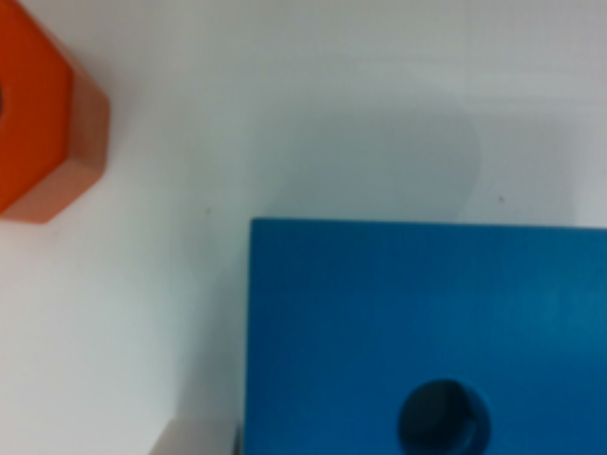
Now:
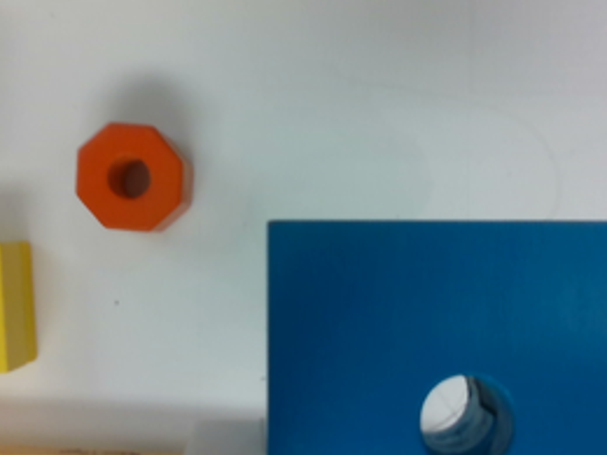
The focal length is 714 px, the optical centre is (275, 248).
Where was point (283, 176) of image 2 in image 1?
[280, 120]
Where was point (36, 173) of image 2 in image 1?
out of view
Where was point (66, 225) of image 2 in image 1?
out of view
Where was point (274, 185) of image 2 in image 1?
[262, 138]
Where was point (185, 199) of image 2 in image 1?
[81, 155]
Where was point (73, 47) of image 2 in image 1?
out of view
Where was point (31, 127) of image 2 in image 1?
out of view
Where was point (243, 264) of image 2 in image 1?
[202, 287]
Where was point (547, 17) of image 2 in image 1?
out of view
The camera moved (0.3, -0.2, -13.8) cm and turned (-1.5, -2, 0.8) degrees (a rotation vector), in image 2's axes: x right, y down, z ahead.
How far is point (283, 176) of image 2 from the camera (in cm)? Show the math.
In image 1: (280, 120)
Lens distortion: small
With the camera's turn undone = (280, 120) rotated by (1.5, 2, -0.8) degrees = (303, 100)
Disparity in y = 100 - 176 = -76 px
Pixels from centre = 100 - 248 = -148 px
Depth = (focal length * move down - pixels from centre * move ahead) / disparity = (714 * (-0.2) - (-148) * (-13.8)) / (-76) = (-142.8 - 2042.4) / (-76) = -2185.2 / (-76) = 28.8 cm
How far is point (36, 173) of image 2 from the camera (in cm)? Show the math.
In image 1: out of view, so can't triangulate
Depth ~ 29.5 cm
